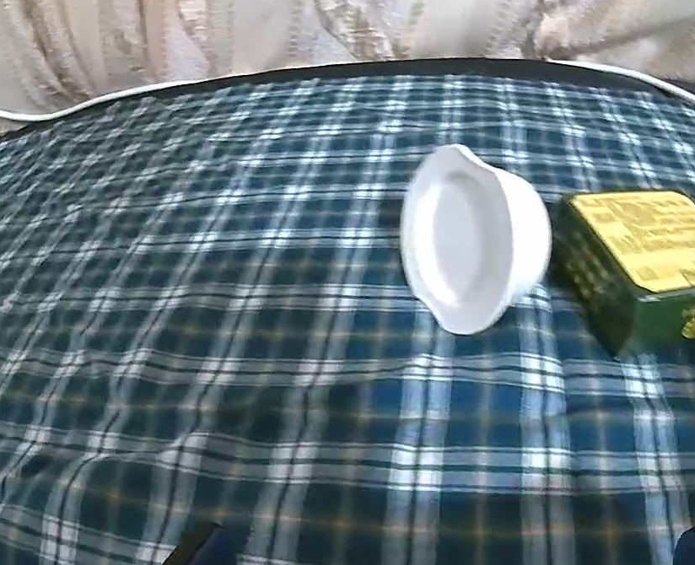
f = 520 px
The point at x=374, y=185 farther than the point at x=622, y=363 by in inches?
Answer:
Around 4.2 inches
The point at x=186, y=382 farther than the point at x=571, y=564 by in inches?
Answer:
Around 2.7 inches
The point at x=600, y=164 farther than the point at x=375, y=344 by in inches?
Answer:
Around 3.3 inches
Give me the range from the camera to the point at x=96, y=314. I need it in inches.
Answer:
Around 8.8 inches
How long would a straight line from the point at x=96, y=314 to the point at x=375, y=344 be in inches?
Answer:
Around 5.3 inches
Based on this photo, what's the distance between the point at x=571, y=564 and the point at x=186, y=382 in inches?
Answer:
Around 5.6 inches
